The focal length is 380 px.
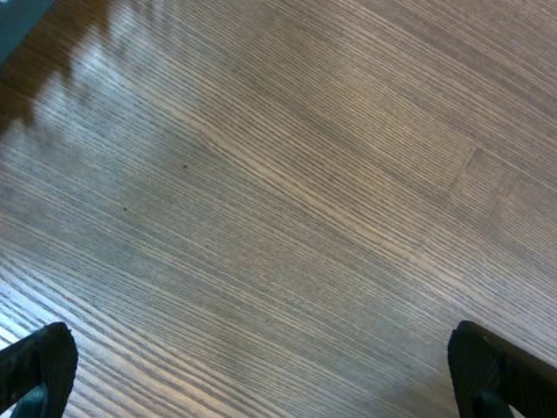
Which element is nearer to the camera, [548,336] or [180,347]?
[180,347]

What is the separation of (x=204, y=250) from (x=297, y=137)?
3.76 inches

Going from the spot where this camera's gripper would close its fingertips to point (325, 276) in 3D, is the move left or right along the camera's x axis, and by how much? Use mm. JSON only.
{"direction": "right", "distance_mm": 35}

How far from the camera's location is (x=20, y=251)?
226mm

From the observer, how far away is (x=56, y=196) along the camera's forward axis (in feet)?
0.753

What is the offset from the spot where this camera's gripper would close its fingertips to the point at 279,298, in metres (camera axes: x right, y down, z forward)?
(0.005, 0.025, 0.152)

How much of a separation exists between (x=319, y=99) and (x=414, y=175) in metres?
0.083

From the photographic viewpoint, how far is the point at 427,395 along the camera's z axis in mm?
259

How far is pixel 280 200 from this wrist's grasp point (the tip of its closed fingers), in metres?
0.158

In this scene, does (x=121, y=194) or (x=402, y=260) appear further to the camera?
(x=402, y=260)

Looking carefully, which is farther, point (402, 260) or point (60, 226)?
point (402, 260)

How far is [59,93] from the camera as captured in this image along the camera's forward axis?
231 mm

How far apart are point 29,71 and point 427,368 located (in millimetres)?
325

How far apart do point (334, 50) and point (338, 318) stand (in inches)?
7.07

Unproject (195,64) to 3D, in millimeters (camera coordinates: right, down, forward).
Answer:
(-54, -94, 242)

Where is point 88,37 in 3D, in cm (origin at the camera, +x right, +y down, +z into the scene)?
(-12.0, -10.9, 23.3)

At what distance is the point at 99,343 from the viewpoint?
232 mm

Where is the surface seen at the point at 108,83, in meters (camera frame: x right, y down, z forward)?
(-0.108, -0.080, 0.235)

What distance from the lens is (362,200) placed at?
0.255 metres

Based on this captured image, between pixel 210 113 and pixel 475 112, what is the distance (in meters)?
0.183

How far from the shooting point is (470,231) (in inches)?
10.45

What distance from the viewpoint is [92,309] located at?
23.1cm

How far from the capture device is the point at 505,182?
0.885 ft

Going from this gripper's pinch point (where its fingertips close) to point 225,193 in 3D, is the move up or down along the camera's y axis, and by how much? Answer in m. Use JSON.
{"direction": "up", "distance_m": 0.044}
